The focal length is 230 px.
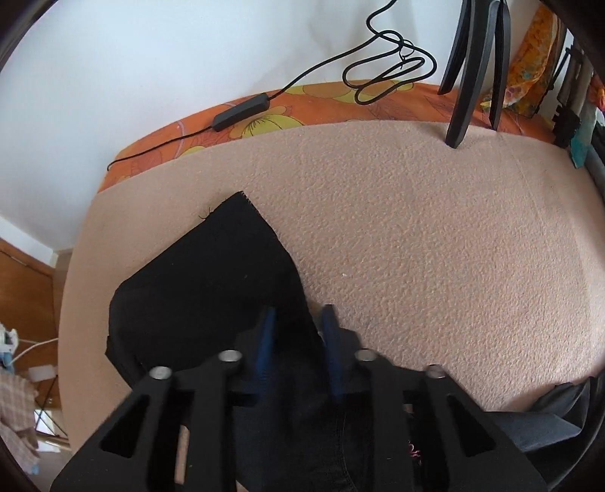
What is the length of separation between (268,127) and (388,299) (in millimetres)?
186

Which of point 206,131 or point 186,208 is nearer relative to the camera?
point 186,208

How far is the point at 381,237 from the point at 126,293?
0.714ft

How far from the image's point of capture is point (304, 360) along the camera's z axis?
12.3 centimetres

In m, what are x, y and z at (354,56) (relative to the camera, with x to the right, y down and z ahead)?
(0.063, -0.221, 0.189)

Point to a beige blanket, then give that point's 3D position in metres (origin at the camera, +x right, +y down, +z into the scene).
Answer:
(416, 235), at (0.077, -0.010, 0.137)

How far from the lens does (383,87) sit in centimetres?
20.0

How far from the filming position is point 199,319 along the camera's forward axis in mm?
145

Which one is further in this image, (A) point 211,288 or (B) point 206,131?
(B) point 206,131

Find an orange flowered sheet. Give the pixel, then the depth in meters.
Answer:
[249,127], 0.209 meters

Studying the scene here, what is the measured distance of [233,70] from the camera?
0.205 metres

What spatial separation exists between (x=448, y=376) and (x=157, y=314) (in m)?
0.188

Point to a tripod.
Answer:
[473,68]

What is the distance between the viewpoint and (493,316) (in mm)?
107

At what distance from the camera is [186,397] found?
0.065 m

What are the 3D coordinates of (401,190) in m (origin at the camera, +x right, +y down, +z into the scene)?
(0.073, -0.043, 0.150)

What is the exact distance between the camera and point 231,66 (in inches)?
7.86

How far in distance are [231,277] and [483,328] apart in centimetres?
17.1

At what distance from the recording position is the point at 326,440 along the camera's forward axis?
0.101 meters

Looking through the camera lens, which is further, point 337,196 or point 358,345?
point 337,196
